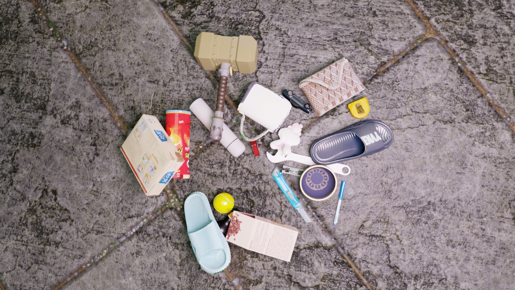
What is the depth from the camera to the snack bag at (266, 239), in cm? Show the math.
Opposite edges: (229, 225), (294, 245)
Real span across the view ≈ 21.3 cm
Apparent span = sqrt((294 - 229)^2 + (245 - 225)^2) = 68 px
Focal length ≈ 370 px
Depth = focal length * real span / apparent span = 370 * 21.3 / 68 = 115.9 cm
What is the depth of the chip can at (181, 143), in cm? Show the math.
Opposite edges: (178, 109), (177, 178)
Real span across the view ≈ 22.1 cm
Apparent span = sqrt((178 - 177)^2 + (178 - 109)^2) = 69 px
Depth = focal length * real span / apparent span = 370 * 22.1 / 69 = 118.5 cm
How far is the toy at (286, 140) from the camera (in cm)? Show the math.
Opposite edges: (302, 124), (282, 153)
Real span across the view ≈ 11.0 cm
Apparent span = sqrt((302 - 282)^2 + (153 - 124)^2) = 35 px
Depth = focal length * real span / apparent span = 370 * 11.0 / 35 = 116.3 cm
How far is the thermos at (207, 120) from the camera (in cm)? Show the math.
Opposite edges: (193, 101), (241, 153)
Real span across the view ≈ 23.0 cm
Apparent span = sqrt((241 - 193)^2 + (153 - 101)^2) = 71 px
Depth = focal length * real span / apparent span = 370 * 23.0 / 71 = 119.9 cm
